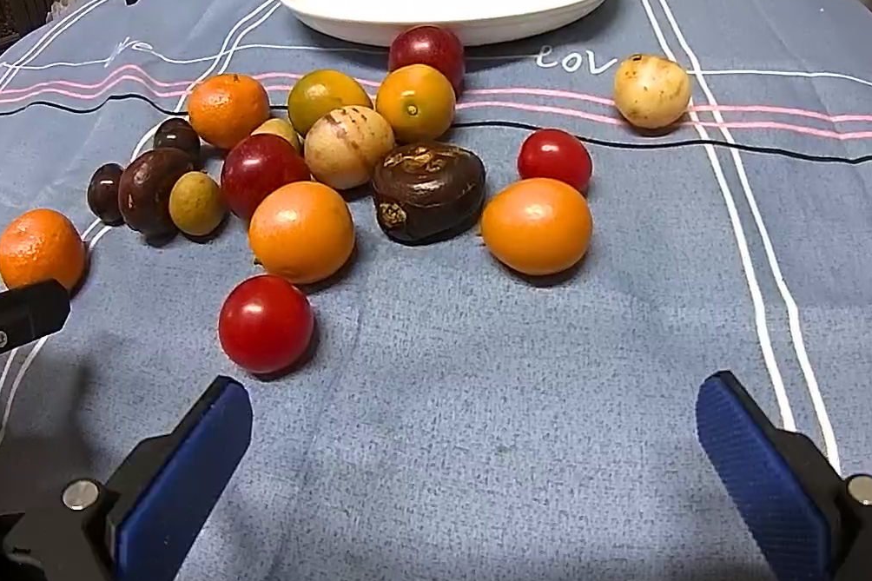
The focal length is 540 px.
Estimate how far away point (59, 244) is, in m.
0.18
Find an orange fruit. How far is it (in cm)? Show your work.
Location: (302, 226)
Opposite edges: (284, 186), (318, 281)
Apparent span = sqrt((318 - 284)^2 + (281 - 186)^2) = 101 px
Actual span: about 3.6 cm
Distance from the camera = focal length * actual span / apparent span = 540 * 3.6 / 101 = 19.2 cm
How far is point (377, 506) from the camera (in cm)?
13.5
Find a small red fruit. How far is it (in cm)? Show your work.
Location: (428, 45)
Opposite edges: (392, 41), (464, 67)
Apparent span = sqrt((464 - 392)^2 + (67 - 41)^2) = 77 px
Actual span: about 4.0 cm
Distance from the camera = focal length * actual span / apparent span = 540 * 4.0 / 77 = 28.1 cm
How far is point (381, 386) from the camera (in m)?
0.16
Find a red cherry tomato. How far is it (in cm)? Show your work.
Location: (558, 155)
Opposite edges: (520, 149), (591, 166)
Apparent span = sqrt((591 - 520)^2 + (166 - 149)^2) = 73 px
Actual span: about 3.0 cm
Distance from the camera = focal length * actual span / apparent span = 540 * 3.0 / 73 = 22.2 cm
